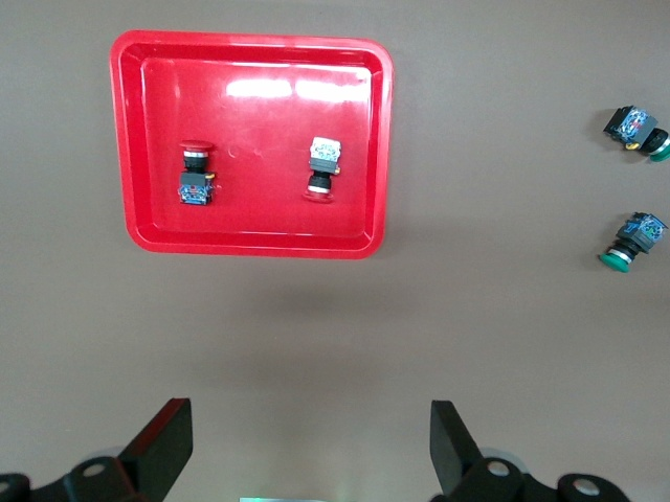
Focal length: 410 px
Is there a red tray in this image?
yes
